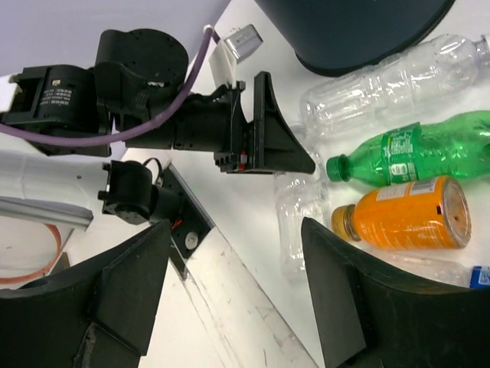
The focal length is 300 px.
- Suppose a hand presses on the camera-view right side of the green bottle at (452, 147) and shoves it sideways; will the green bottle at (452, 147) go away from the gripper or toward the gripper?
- Toward the gripper
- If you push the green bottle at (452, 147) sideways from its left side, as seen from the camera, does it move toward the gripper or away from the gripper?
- Away from the gripper
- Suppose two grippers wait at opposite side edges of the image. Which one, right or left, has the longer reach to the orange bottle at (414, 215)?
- Left
